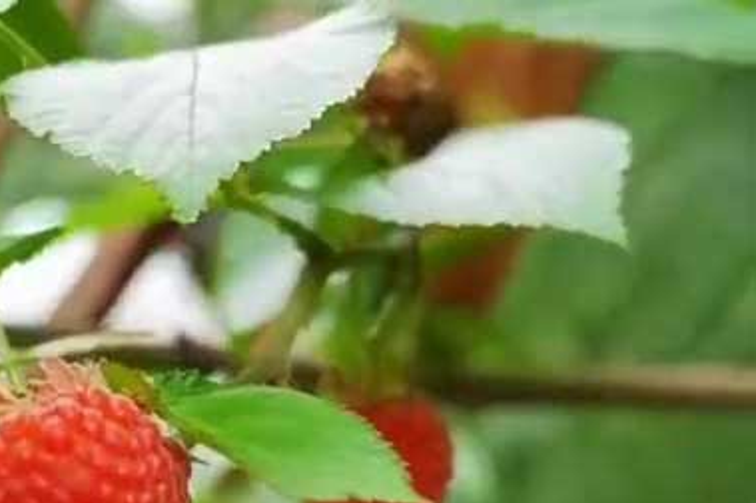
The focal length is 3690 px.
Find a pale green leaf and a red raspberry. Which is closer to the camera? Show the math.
Pale green leaf: pixel (507, 178), depth ~ 32.9 cm
Red raspberry: pixel (70, 496), depth ~ 28.2 cm
Compare the depths: 28.2 < 32.9
Closer to the camera: red raspberry
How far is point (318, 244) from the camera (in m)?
0.347
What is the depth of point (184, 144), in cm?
29.0
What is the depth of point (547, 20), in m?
0.337
